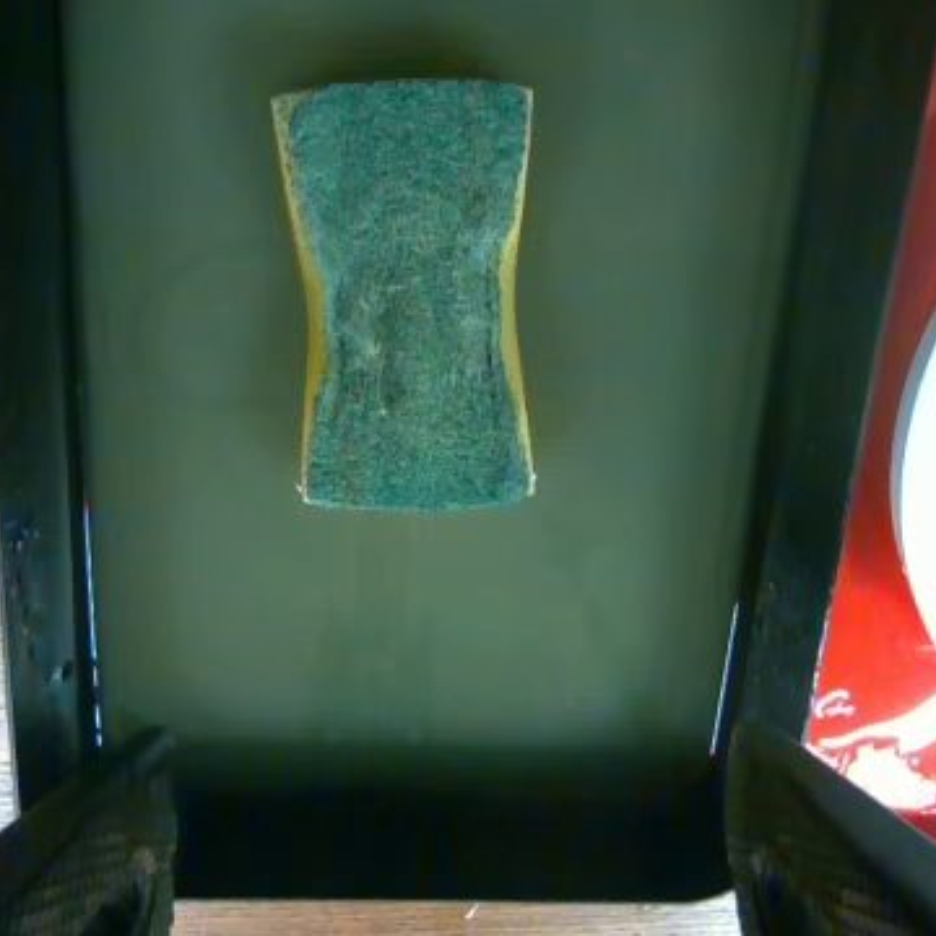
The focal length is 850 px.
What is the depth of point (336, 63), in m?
0.194
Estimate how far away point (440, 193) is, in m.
0.178
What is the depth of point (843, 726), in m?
0.248
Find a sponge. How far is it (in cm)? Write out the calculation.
Pixel: (401, 152)
Edge pixels: (401, 81), (407, 508)
Apparent size = √((407 − 401)² + (508 − 81)²) = 427 px
Physical size ≈ 9.1 cm
Depth = focal length × physical size / apparent size = 850 × 9.1 / 427 = 18.1 cm
